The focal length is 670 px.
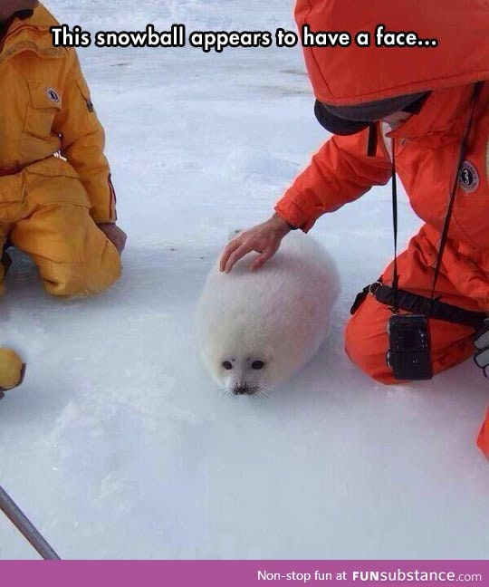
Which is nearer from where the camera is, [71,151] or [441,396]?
[441,396]

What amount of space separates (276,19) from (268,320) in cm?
601

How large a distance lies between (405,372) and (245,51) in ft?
15.9

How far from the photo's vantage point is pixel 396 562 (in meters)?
0.88

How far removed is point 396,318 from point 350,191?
12.7 inches

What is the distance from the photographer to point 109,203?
1.73 m

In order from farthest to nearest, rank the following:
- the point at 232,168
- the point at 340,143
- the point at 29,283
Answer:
the point at 232,168 > the point at 29,283 > the point at 340,143

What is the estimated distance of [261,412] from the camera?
1187 mm

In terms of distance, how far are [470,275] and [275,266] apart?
15.0 inches

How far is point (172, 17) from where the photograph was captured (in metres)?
6.73

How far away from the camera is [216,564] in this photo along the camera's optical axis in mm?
875

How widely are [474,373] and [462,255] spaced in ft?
0.76

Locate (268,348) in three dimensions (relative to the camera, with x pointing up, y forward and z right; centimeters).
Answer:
(-10, 123, 4)

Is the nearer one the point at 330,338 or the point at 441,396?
the point at 441,396

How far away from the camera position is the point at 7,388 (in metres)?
1.17

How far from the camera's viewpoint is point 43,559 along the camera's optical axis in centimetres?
80

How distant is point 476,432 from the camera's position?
3.66ft

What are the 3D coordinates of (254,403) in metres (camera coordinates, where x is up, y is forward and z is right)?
(-0.20, 1.21, 0.02)

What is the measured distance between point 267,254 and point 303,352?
0.22m

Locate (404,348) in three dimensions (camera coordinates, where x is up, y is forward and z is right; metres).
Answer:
(-0.10, 1.17, 0.28)

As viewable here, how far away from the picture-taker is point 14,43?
4.78 feet

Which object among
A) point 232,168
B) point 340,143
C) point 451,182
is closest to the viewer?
point 451,182

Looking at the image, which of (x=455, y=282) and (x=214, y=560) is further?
(x=455, y=282)
